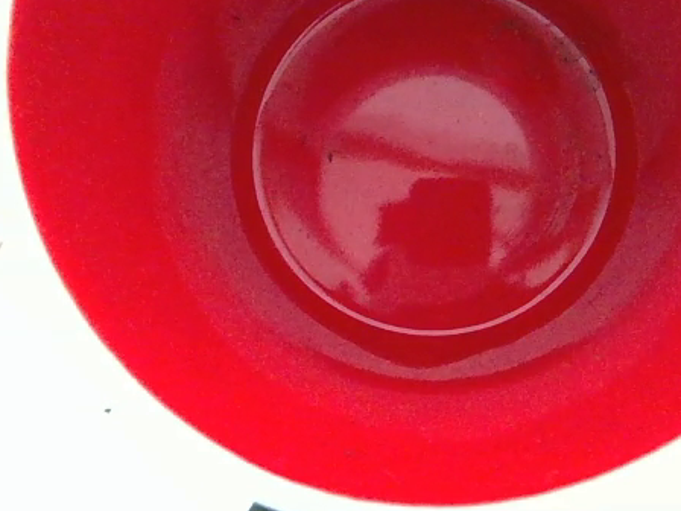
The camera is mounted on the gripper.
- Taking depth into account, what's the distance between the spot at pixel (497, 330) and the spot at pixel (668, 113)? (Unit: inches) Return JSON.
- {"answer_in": 2.0}
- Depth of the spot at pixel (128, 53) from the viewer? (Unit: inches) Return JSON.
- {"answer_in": 2.8}
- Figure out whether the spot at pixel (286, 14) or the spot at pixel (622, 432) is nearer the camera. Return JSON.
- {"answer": "spot at pixel (622, 432)"}
